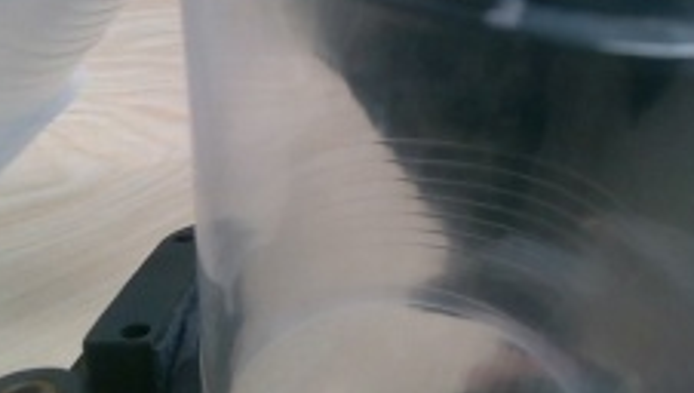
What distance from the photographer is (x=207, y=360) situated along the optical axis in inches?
3.15

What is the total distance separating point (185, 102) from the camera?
1.158 feet

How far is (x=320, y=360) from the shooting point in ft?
0.227

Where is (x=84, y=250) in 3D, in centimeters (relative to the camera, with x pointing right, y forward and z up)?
(-9.9, 25.1, -2.0)

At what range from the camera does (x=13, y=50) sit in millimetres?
124

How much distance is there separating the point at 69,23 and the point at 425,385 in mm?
101

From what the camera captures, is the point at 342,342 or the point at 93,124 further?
the point at 93,124

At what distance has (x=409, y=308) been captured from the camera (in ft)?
0.212

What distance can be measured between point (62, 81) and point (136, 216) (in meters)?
0.143

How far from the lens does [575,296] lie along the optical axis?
0.061 meters

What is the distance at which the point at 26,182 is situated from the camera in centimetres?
24.5

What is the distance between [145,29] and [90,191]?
125 mm

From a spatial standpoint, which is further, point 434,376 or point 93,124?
point 93,124

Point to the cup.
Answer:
[474, 210]

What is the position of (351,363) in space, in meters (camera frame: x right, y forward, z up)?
(0.000, 0.068, -0.017)

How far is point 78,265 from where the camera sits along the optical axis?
0.245m

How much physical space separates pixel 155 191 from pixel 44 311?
0.087m
